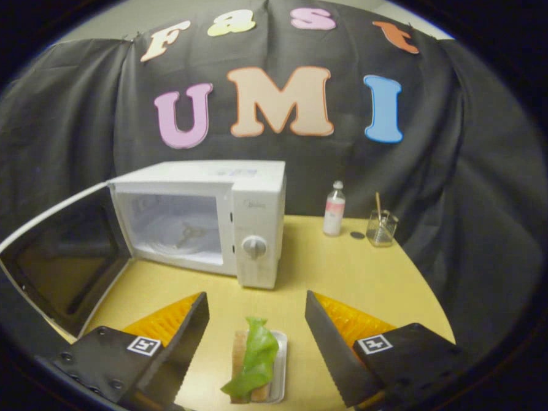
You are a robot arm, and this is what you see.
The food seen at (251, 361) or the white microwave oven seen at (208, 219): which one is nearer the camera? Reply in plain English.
The closer one is the food.

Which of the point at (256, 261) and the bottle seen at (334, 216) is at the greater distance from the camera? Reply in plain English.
That would be the bottle seen at (334, 216).

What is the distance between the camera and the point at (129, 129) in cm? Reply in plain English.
I'd estimate 65.5 cm.

